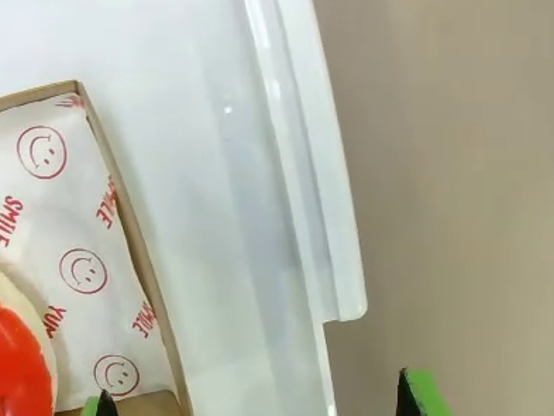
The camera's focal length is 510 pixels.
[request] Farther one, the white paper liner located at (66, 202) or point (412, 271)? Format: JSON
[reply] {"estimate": "point (412, 271)"}
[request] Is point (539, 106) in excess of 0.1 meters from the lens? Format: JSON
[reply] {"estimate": true}
